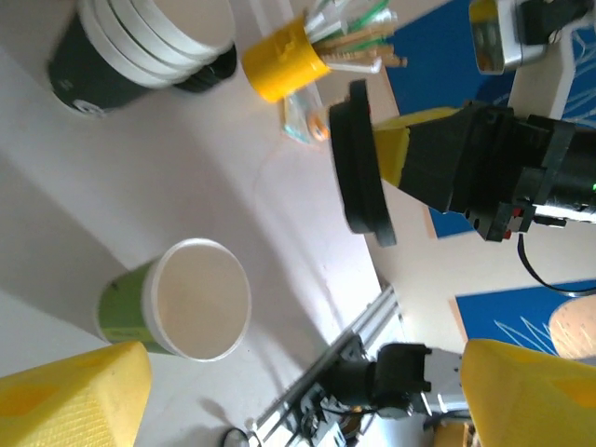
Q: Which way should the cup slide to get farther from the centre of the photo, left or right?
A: left
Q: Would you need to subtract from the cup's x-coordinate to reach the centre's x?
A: no
